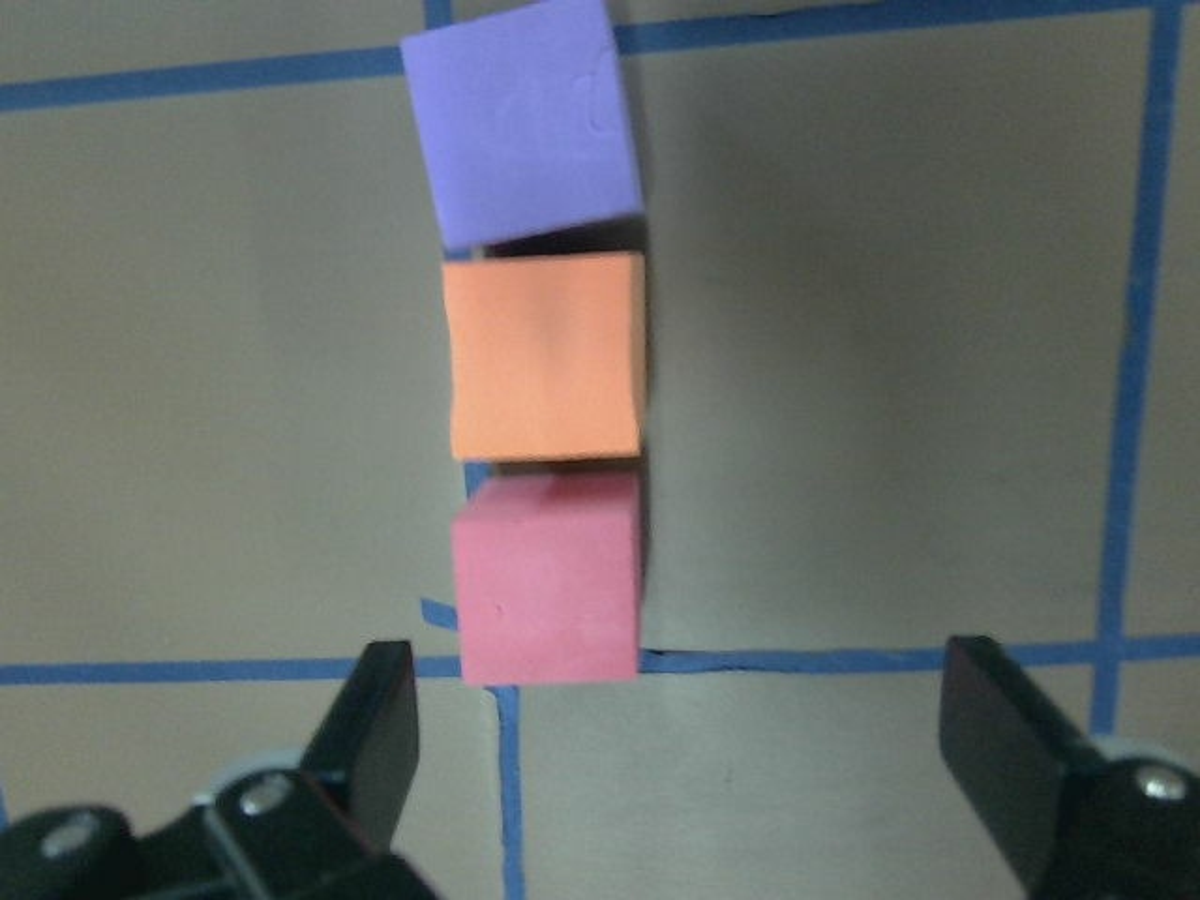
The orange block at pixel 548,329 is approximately 6 cm in width.
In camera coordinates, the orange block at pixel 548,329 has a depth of 26 cm.
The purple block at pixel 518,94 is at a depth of 23 cm.
